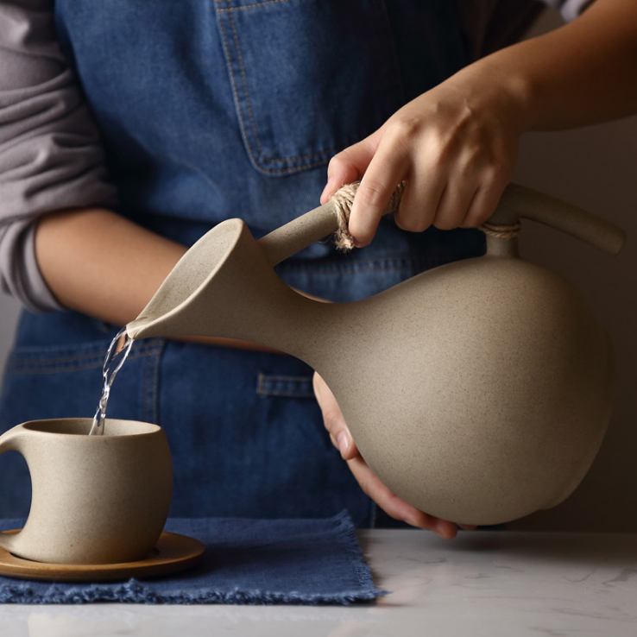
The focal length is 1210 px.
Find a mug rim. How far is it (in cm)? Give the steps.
Location: (87, 424)
Endpoints: (20, 425), (160, 429)
Apparent span = √((160 - 20)² + (429 - 425)²) = 140 px
True span ≈ 7.8 cm
Distance = focal length × true span / apparent span = 1210 × 7.8 / 140 = 67.4 cm
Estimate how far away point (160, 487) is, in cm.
65.4
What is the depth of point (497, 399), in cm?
65.0
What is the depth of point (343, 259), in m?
0.86
